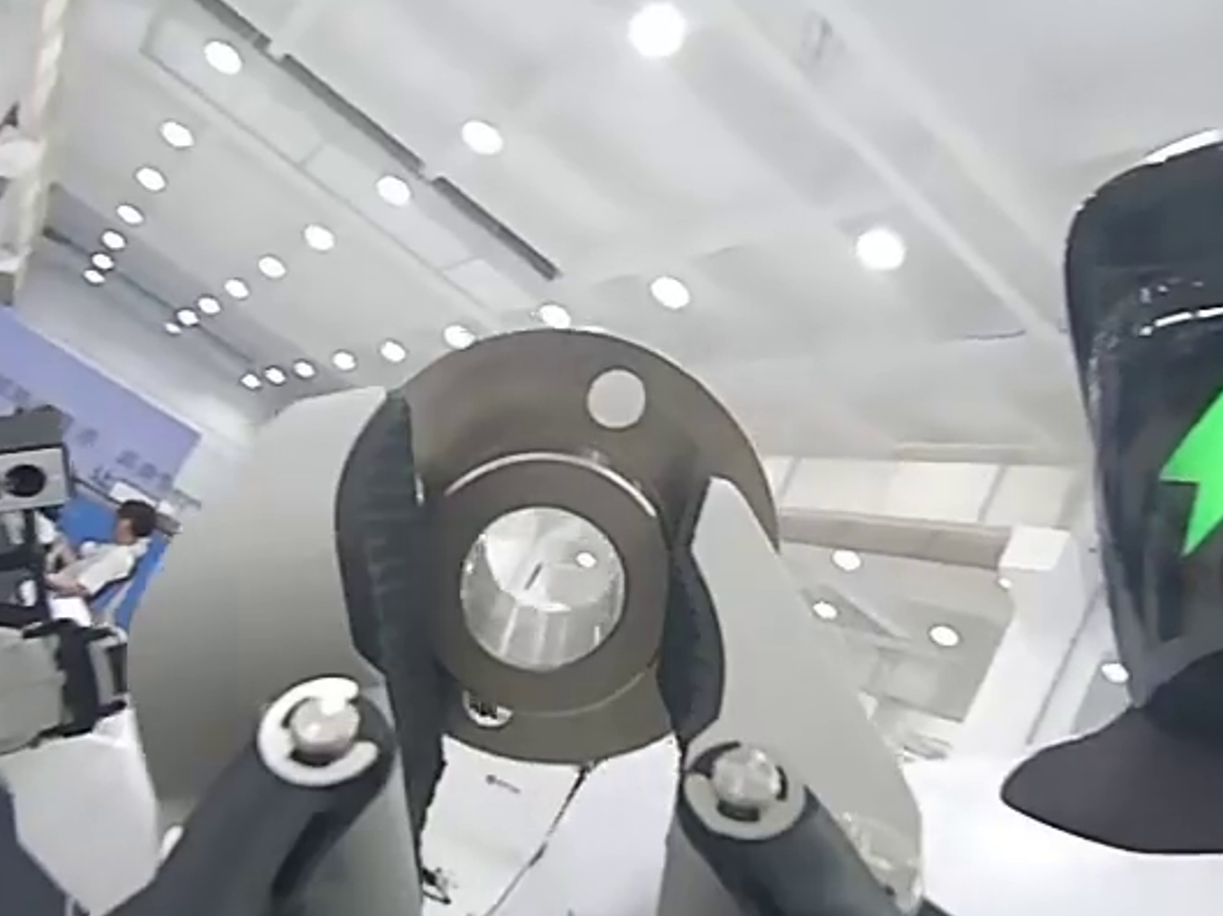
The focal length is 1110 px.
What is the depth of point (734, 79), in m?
5.970
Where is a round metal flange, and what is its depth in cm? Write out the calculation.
Location: (586, 424)
Endpoints: (574, 332), (625, 750)
Apparent size = sqrt((625 - 574)^2 + (750 - 332)^2) = 421 px
Real size ≈ 5.1 cm
Depth = focal length * real size / apparent size = 1110 * 5.1 / 421 = 13.4 cm
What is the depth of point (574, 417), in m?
0.132
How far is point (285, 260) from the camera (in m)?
8.630
